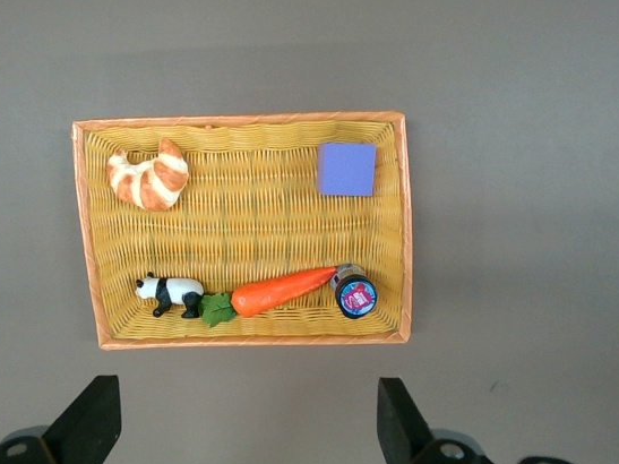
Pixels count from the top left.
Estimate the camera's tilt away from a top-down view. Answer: 8°
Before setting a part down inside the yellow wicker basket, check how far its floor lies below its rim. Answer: 63 mm
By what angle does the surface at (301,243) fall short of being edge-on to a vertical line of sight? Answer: 88°
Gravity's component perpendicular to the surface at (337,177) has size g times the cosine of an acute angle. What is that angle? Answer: 2°
